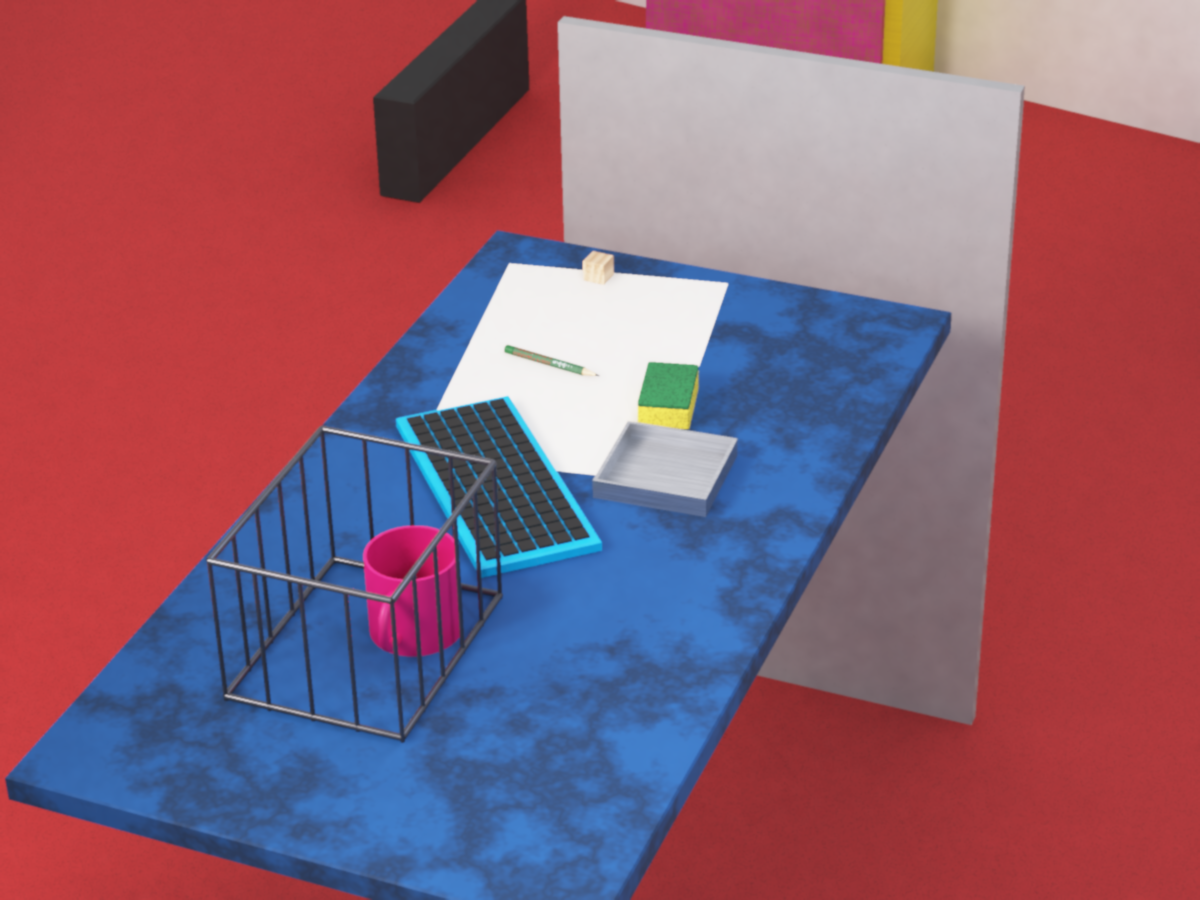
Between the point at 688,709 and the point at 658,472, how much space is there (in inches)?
15.54

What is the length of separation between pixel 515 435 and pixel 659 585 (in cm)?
29.4

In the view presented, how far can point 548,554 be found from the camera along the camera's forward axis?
8.640ft

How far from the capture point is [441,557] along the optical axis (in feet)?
8.370

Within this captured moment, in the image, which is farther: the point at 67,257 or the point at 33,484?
the point at 67,257

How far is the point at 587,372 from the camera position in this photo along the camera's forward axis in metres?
2.934

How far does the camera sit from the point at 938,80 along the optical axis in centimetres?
315.8

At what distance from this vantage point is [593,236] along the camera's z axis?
11.388 feet

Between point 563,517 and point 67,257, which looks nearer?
point 563,517

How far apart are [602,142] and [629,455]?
0.716 meters

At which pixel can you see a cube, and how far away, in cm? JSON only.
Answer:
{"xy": [598, 268], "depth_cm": 310.2}

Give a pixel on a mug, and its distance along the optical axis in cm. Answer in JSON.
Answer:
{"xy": [387, 574], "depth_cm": 256.0}

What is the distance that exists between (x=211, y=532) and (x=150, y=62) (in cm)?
177.9

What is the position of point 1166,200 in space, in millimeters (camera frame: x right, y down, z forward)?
(1076, -474, 4950)

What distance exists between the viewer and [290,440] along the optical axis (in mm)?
4306

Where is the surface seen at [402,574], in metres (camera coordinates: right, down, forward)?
(-0.195, 0.123, 2.570)

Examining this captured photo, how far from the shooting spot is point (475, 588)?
2.596 meters

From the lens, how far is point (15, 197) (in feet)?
16.550
